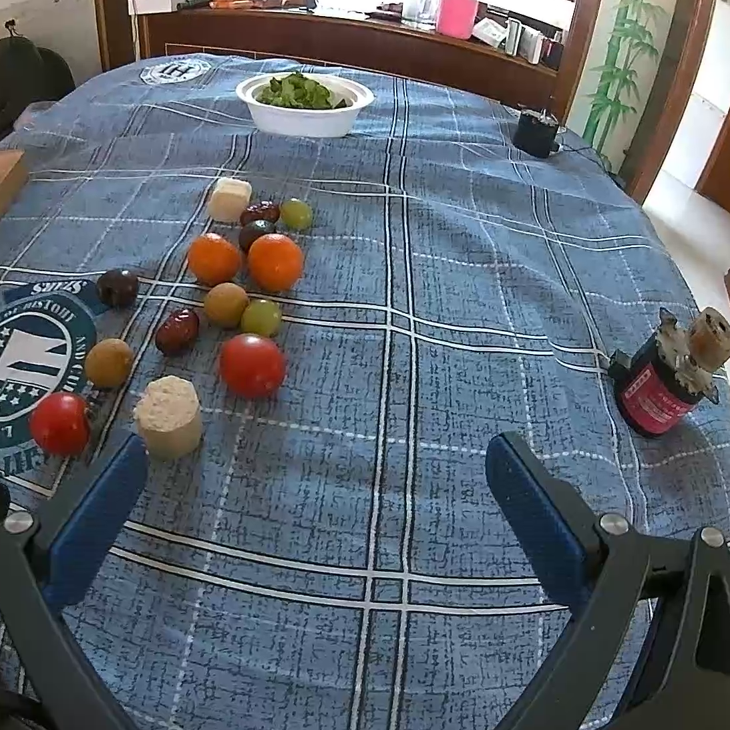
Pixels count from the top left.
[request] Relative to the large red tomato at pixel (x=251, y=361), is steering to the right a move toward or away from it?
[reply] away from
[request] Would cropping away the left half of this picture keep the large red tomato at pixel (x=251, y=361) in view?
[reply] no
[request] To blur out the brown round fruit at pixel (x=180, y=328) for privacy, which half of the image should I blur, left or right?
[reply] left
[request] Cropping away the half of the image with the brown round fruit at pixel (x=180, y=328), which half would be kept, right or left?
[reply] right
